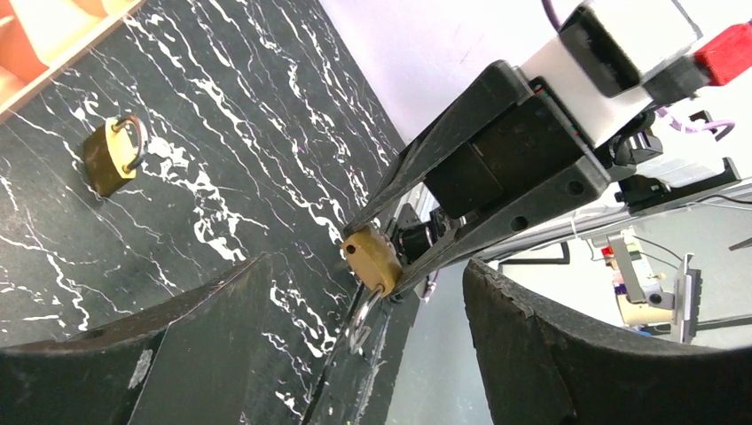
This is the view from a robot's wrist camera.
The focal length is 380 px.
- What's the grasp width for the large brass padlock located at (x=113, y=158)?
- about 46 millimeters
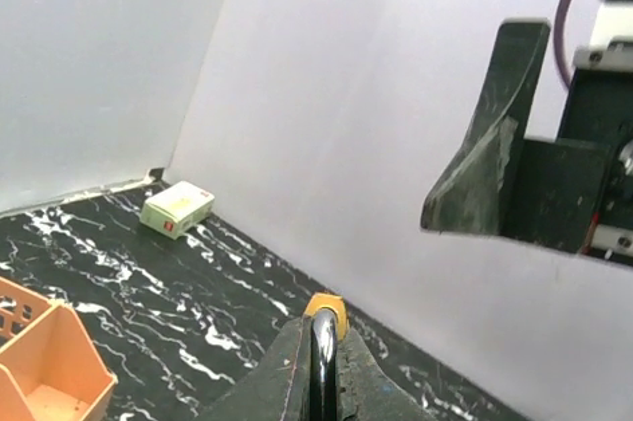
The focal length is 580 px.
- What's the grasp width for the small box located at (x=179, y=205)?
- about 76 millimeters
